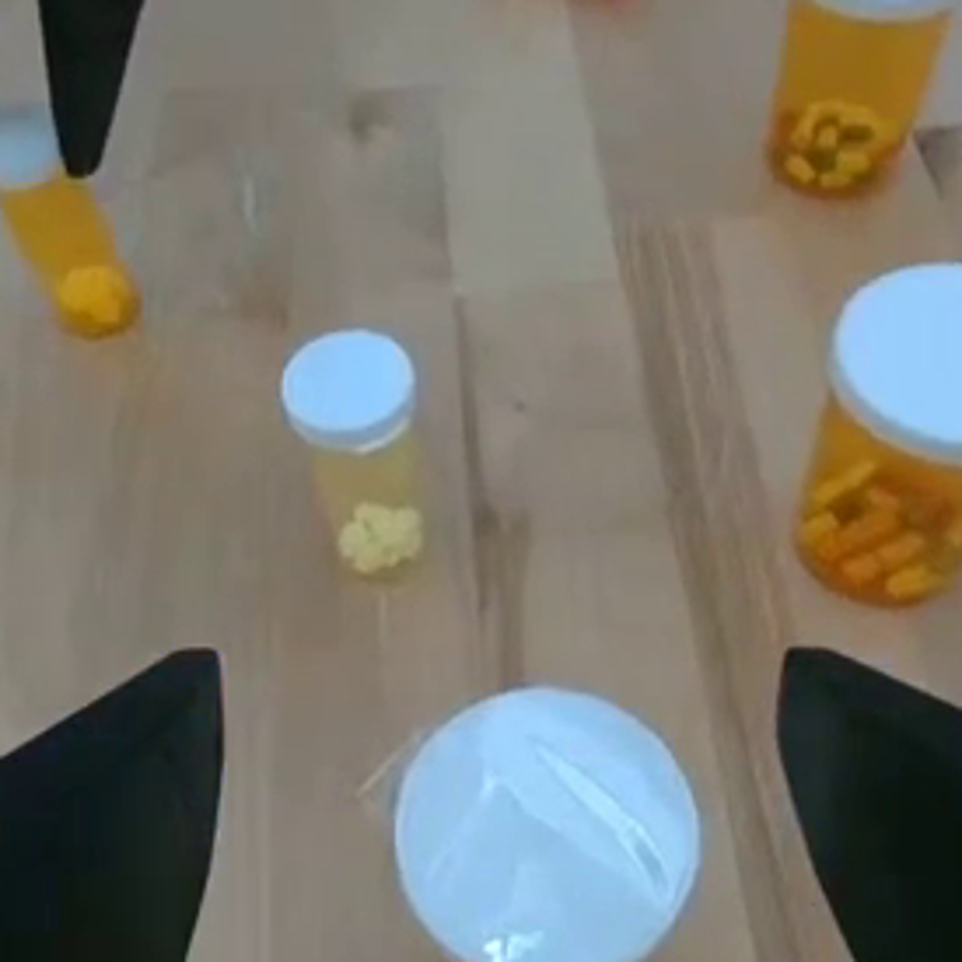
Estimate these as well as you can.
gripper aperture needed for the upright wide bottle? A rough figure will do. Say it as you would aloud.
forty-five millimetres
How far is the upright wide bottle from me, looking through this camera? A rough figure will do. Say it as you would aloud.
one hundred sixty-four millimetres
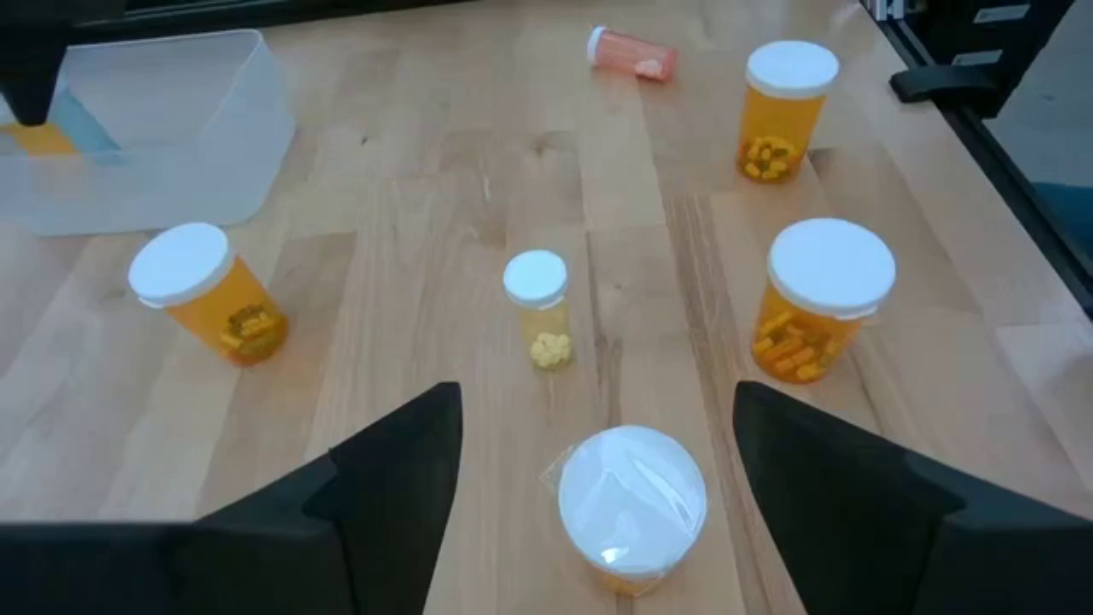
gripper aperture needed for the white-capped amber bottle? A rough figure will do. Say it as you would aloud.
forty-five millimetres
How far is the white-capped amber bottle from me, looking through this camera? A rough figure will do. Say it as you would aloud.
one hundred sixty-four millimetres
